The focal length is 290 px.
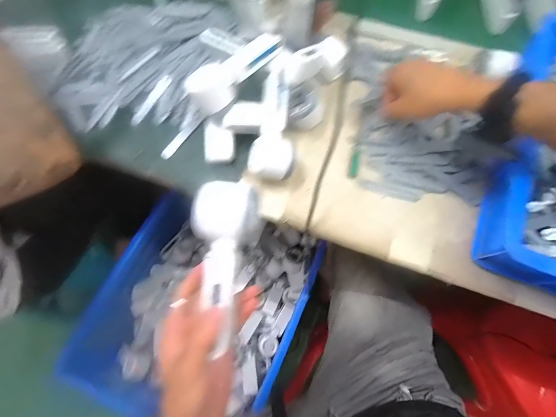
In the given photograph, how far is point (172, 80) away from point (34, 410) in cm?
131.6

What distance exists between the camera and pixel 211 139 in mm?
447

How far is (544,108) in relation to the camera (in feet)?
0.921

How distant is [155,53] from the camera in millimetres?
495

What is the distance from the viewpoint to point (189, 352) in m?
0.255

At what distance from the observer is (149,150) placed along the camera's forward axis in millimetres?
462

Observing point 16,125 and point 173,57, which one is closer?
point 16,125

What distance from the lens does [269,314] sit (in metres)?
0.853

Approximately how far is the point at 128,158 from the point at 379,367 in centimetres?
54.3

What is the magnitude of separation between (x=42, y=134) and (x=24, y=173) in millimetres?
73

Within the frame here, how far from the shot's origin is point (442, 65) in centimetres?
36.3

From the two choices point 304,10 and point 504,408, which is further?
point 504,408

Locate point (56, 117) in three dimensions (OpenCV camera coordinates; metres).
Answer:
(-0.346, -0.143, 0.447)

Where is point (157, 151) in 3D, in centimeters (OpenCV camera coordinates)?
(-19.7, -9.4, 46.7)

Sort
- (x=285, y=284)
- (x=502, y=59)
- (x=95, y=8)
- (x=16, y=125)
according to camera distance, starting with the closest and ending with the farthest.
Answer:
(x=16, y=125) < (x=502, y=59) < (x=95, y=8) < (x=285, y=284)

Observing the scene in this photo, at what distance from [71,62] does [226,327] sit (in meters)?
0.516

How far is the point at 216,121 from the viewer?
17.84 inches

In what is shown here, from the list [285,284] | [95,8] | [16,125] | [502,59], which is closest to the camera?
[16,125]

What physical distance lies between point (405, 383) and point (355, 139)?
0.416 meters

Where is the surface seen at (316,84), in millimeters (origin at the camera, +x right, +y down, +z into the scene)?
(65, -212, 489)

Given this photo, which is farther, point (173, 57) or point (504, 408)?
point (504, 408)

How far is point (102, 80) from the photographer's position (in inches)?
18.95

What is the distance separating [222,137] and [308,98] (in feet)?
0.473
